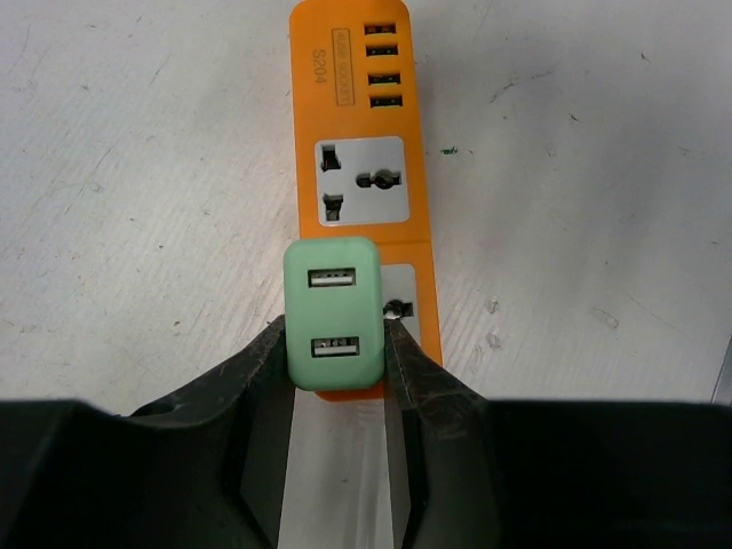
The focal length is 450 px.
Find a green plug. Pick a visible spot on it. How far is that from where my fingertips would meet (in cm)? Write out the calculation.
Where the fingertips would meet: pixel (341, 329), depth ≈ 14.9 cm
Green plug: pixel (333, 311), depth ≈ 11.6 cm
Ahead = object depth - fingertip depth = 11.6 - 14.9 = -3.3 cm
Right of the fingertips ≈ -0.1 cm
Down from the fingertips ≈ -0.8 cm
Distance = √(ahead² + right² + down²) = √((-3.3)² + (-0.1)² + (-0.8)²) = 3.4 cm
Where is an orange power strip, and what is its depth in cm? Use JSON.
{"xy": [352, 126], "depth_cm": 17.3}
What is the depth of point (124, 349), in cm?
18.5
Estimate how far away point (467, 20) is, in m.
0.217
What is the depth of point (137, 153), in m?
0.197
